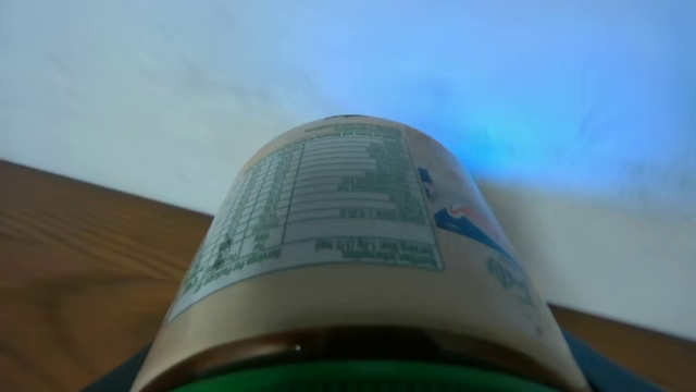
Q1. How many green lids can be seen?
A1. There is one green lid.

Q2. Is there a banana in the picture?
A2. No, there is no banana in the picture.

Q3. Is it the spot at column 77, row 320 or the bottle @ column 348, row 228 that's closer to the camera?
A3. the bottle @ column 348, row 228

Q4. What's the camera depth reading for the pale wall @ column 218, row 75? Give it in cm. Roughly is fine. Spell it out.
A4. eighteen centimetres

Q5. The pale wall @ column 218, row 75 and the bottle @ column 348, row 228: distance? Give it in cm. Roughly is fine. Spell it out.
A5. fifteen centimetres

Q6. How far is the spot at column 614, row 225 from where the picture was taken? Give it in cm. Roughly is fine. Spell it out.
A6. eighteen centimetres

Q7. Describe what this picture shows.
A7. A close-up shows a rounded container with a cream label, a printed table of small text and a green lid, on a brown wood-grain surface in front of a pale wall with a blue glow.

